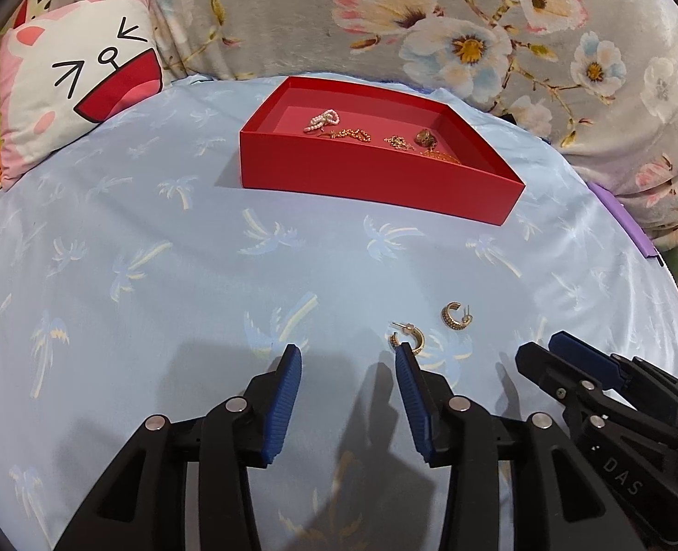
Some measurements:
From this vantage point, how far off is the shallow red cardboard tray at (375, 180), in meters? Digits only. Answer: 0.206
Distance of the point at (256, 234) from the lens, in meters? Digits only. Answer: 0.178
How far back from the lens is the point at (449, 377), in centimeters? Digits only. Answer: 13.1
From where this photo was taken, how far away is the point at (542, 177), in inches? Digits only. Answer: 14.0
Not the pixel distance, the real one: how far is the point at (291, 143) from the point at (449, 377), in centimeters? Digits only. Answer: 17.8
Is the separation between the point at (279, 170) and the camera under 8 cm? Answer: no
